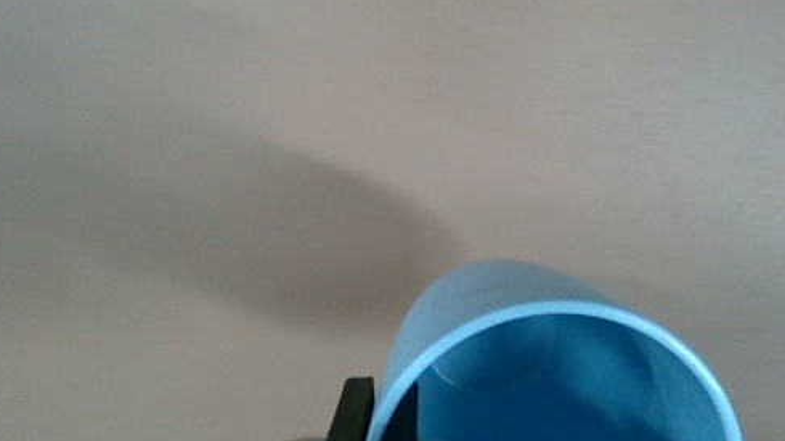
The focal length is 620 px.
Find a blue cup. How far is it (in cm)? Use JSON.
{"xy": [532, 368], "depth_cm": 22.2}
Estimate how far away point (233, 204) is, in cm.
26.9
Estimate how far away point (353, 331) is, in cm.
28.1
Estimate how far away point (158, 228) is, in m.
0.271
